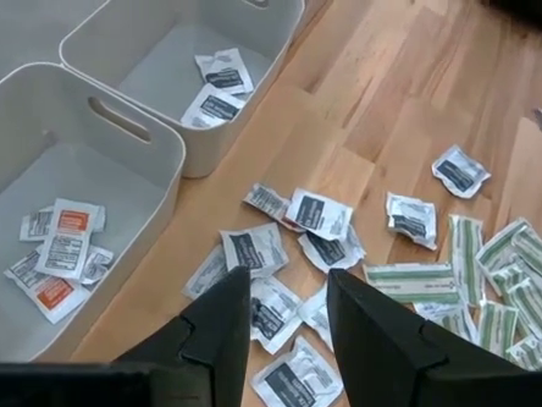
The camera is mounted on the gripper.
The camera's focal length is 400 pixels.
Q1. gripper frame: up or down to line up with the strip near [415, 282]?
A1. down

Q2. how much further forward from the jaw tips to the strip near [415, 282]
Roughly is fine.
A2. 8 in

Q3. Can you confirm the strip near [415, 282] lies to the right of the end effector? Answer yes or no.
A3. yes

